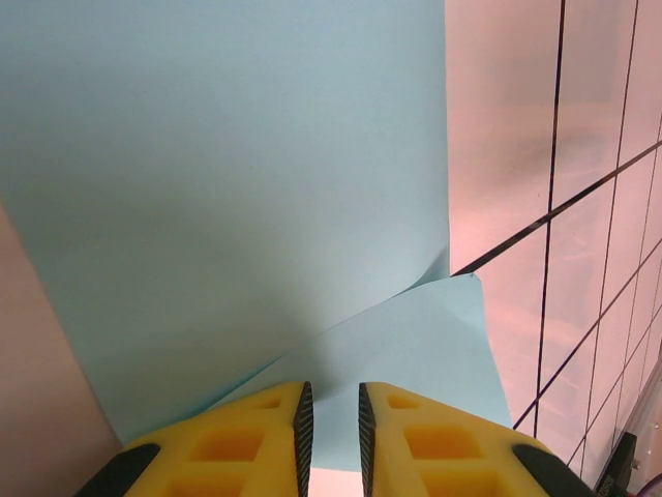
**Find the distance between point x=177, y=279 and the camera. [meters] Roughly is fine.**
That's 0.07 m.

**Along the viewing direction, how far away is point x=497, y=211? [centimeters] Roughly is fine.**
The camera is 15 cm from point x=497, y=211.

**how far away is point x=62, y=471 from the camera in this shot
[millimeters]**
Its depth is about 63 mm.

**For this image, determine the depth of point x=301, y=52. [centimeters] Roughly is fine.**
The camera is 8 cm from point x=301, y=52.

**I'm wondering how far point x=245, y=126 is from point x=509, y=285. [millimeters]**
Around 131 mm, point to point.

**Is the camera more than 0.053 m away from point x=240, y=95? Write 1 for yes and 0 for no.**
1

